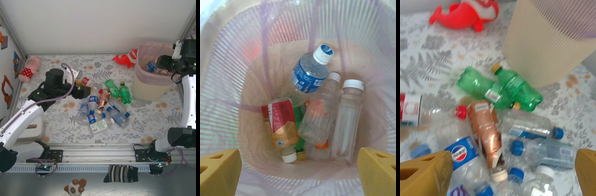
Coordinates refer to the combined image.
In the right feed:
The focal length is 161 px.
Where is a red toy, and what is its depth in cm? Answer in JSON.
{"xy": [463, 14], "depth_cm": 47.7}
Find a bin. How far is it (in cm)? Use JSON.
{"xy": [545, 53], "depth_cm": 38.6}
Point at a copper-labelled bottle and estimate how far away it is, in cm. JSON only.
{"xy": [486, 130], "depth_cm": 31.8}
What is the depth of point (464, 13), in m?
0.477
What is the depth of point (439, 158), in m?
0.080
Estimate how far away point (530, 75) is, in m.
0.459
